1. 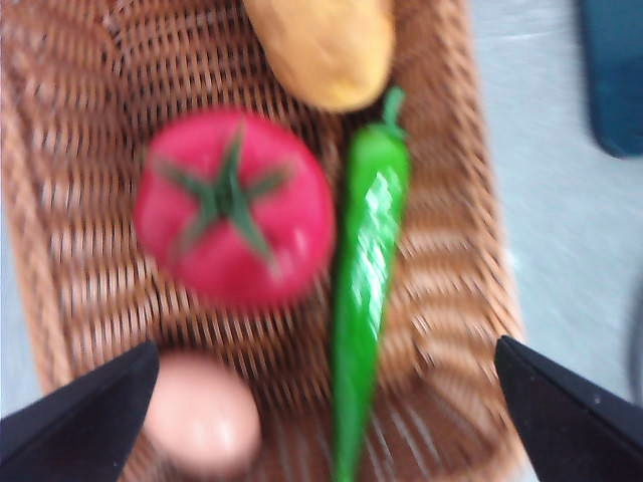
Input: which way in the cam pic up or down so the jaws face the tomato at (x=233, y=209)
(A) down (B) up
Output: (B) up
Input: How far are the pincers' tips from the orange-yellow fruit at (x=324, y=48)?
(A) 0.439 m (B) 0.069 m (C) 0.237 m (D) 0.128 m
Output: (D) 0.128 m
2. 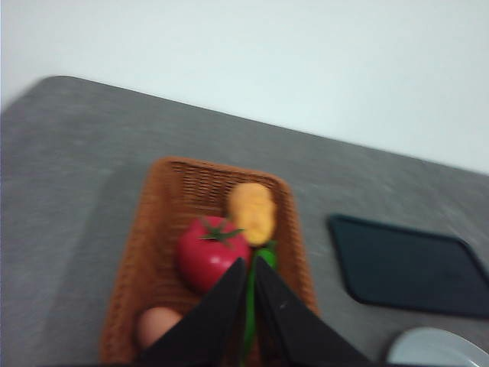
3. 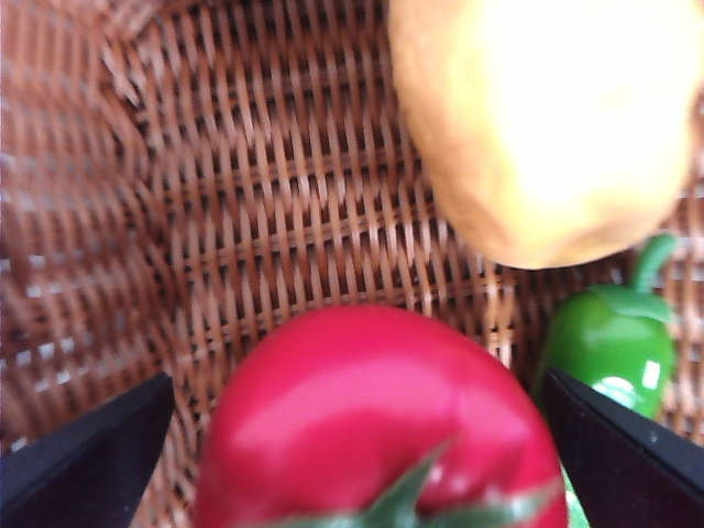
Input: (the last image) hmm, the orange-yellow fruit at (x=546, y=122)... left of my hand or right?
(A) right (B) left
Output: (A) right
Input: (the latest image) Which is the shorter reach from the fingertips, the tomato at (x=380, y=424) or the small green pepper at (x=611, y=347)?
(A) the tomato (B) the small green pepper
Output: (A) the tomato
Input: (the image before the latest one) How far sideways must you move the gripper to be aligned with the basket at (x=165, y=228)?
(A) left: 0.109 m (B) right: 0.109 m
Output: (A) left: 0.109 m
